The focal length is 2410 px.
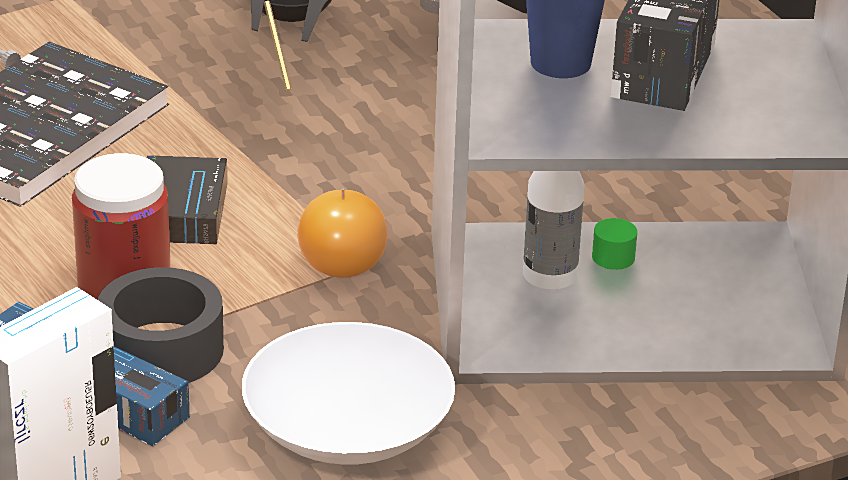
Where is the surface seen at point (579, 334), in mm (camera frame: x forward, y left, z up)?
(2038, -132, -80)

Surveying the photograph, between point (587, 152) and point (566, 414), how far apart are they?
227 mm

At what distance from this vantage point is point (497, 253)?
7.002ft

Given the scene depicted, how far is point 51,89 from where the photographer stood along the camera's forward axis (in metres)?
2.321

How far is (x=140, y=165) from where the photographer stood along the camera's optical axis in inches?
80.39

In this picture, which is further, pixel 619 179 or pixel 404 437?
pixel 619 179

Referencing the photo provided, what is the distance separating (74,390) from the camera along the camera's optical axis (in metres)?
1.799

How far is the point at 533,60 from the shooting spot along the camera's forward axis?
1.983 metres

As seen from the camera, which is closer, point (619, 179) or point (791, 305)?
point (791, 305)

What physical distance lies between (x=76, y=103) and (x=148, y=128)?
72 millimetres

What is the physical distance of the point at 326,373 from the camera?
1.982 metres

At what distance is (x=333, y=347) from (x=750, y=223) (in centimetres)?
43.3

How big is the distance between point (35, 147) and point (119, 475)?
1.513ft

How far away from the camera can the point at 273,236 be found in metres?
2.162

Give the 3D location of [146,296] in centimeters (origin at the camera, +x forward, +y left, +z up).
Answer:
(203.1, 23.4, -4.8)

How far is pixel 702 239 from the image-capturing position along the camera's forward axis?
7.090 feet

